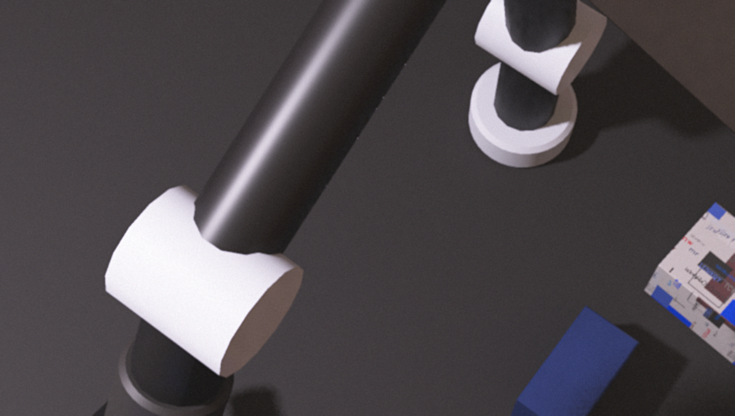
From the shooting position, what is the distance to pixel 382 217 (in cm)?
111.1

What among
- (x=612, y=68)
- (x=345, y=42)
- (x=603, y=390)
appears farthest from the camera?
(x=612, y=68)

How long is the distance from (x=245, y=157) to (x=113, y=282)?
8.8cm

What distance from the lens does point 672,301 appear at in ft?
3.48

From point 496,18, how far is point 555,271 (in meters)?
0.23

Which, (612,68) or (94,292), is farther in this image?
(612,68)

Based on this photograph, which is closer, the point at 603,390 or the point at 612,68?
the point at 603,390

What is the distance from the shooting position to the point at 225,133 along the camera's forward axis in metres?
1.14

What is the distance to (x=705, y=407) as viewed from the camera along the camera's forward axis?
1.05 m

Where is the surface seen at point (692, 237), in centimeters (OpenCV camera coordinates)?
(24.4, 2.2, 103.8)

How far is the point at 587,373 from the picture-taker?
1.00m

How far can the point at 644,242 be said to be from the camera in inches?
43.38

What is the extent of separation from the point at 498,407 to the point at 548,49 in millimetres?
278

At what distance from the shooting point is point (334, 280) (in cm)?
109.2

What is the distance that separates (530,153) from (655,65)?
5.88 inches

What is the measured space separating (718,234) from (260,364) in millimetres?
362

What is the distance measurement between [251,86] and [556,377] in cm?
35.8

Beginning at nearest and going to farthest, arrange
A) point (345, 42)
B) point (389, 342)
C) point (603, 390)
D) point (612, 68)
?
point (345, 42)
point (603, 390)
point (389, 342)
point (612, 68)

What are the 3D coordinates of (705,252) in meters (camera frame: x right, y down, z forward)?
(0.253, 0.033, 1.034)

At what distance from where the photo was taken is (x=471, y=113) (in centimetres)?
111.2

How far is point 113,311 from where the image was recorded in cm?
108.4

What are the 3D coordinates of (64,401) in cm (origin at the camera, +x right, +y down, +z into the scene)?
(-23.1, 14.8, 105.7)
